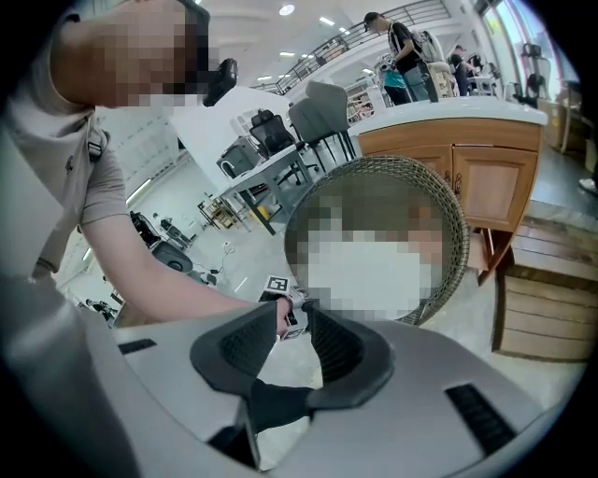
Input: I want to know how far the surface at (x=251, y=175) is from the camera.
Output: Its depth is about 100.9cm.
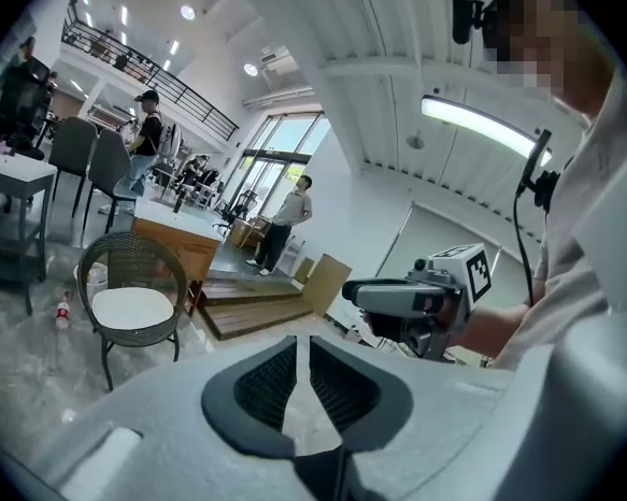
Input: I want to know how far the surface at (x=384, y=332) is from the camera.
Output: Its depth is about 18.2cm.
